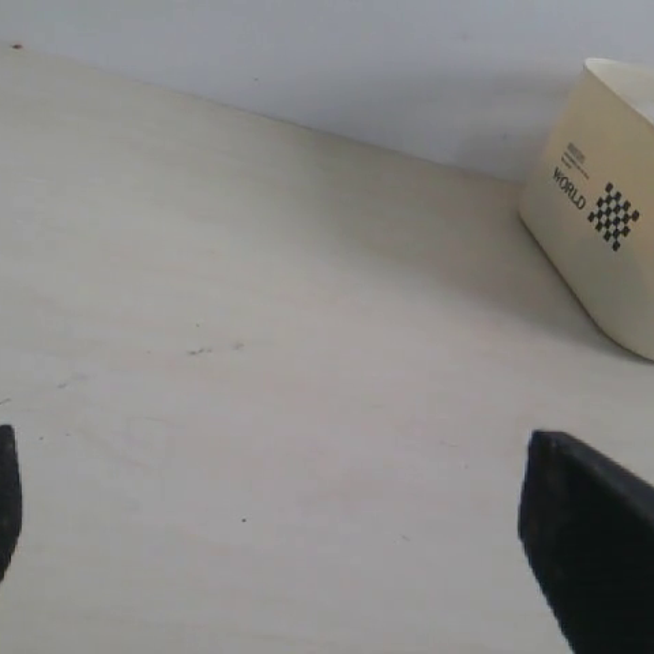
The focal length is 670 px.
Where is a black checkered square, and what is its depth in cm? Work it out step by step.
Pixel: (615, 217)
Endpoints: (598, 231), (628, 201)
Apparent span = √((628 - 598)² + (231 - 201)²) = 42 px
Real span ≈ 3.1 cm
Depth = focal length · real span / apparent span = 670 · 3.1 / 42 = 49.5 cm
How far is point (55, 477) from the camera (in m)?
0.309
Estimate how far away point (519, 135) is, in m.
0.665
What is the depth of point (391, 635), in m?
0.289
